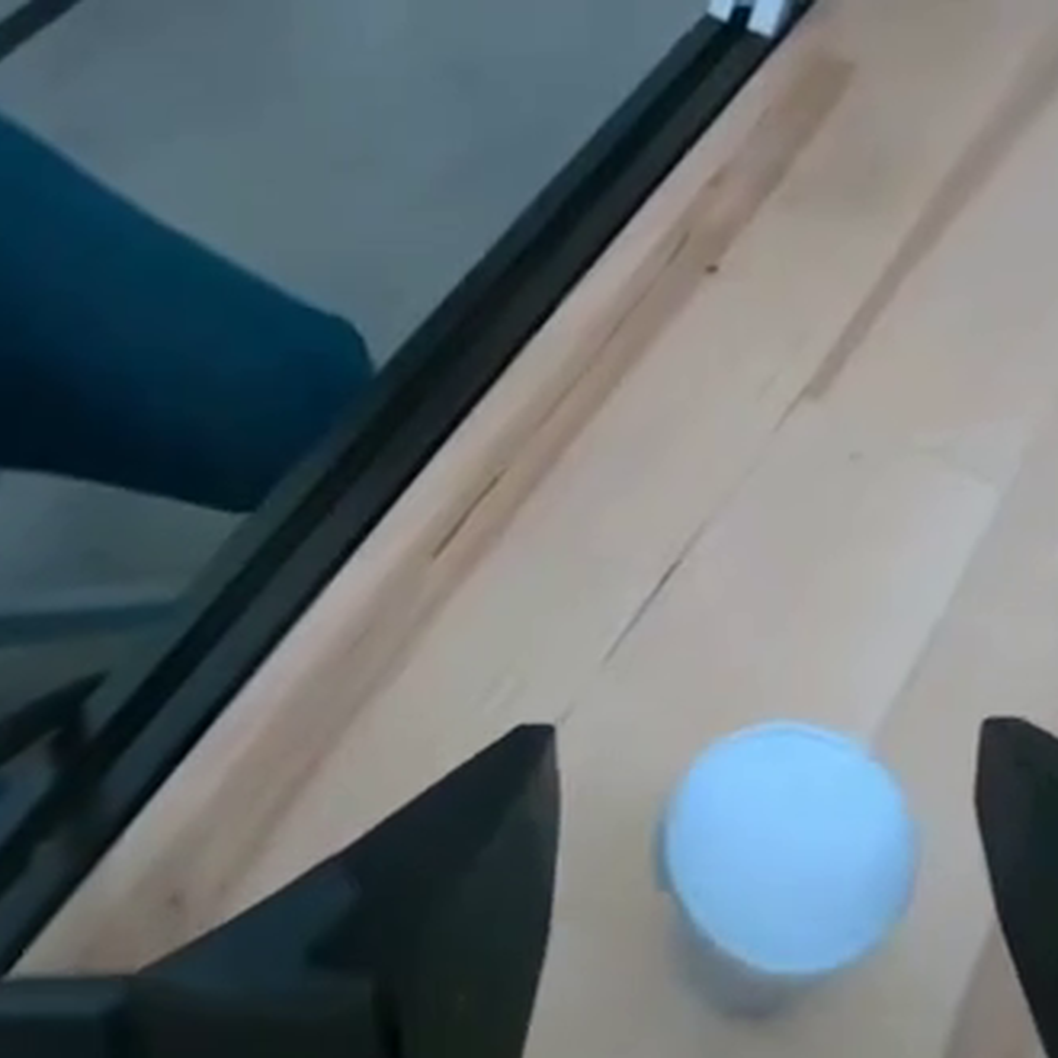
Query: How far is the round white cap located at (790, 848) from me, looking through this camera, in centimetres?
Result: Approx. 10.5 centimetres.
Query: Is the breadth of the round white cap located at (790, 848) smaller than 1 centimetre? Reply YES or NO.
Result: NO.
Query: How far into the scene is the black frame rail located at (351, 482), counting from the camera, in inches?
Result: Approx. 7.8 inches.
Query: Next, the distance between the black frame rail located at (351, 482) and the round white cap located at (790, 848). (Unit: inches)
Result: Approx. 5.0 inches.
